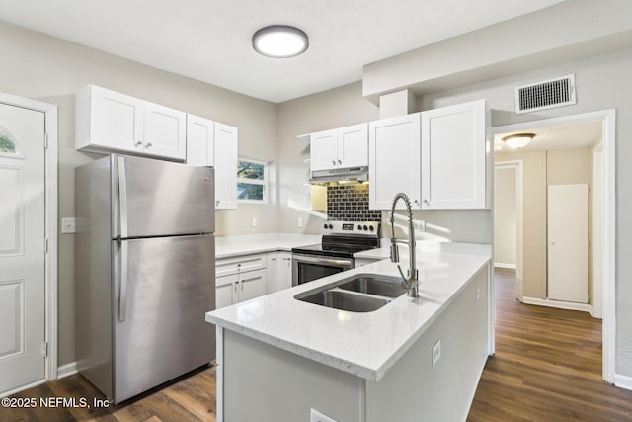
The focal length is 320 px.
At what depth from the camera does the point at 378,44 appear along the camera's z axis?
286 cm

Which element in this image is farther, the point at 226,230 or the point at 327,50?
the point at 226,230

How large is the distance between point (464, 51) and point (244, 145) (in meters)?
2.64

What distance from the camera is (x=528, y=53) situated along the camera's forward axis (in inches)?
95.9

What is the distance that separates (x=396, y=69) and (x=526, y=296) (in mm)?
3915

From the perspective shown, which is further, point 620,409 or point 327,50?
point 327,50

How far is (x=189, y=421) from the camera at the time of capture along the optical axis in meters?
1.96

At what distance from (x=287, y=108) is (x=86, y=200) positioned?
2.77 m

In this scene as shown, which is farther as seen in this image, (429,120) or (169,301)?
(429,120)

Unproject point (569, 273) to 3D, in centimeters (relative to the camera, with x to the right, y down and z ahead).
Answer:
(356, 87, 447)

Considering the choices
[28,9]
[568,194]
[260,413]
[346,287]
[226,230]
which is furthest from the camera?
[568,194]

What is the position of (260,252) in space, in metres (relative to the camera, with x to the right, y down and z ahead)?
(-0.59, 0.44, 3.39)

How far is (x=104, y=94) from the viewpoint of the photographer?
2.55 meters

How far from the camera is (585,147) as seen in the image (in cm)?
451

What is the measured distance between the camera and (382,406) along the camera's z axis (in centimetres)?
95

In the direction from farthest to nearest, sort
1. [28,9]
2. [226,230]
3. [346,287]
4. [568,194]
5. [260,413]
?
[568,194] > [226,230] > [28,9] > [346,287] > [260,413]

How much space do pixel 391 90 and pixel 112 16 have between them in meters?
2.41

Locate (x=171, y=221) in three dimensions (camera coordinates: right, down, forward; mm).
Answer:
(-1087, 82, 2391)

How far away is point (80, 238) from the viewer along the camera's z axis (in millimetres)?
2545

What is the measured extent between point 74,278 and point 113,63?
6.35 ft

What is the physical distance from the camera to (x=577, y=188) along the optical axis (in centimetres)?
447

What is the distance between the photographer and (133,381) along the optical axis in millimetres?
2172

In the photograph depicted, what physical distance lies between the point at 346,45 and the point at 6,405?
3737mm
